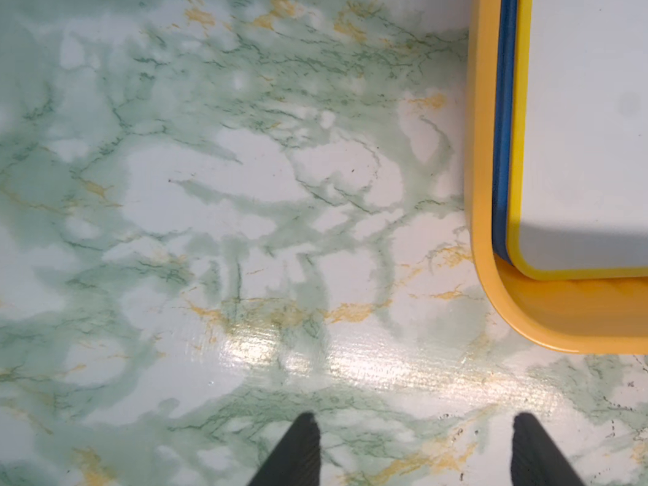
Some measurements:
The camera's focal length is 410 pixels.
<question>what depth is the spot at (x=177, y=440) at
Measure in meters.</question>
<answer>Approximately 0.262 m.</answer>
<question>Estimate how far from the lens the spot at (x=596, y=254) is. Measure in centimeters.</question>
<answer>Approximately 19.7 cm.</answer>
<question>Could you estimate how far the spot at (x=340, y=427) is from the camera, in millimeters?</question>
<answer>Approximately 256 mm.</answer>
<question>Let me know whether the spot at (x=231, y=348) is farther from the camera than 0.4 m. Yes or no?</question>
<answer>No.</answer>
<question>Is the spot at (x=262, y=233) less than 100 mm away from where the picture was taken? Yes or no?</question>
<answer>No.</answer>
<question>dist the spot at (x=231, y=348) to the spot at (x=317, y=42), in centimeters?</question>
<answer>Approximately 16.0 cm.</answer>
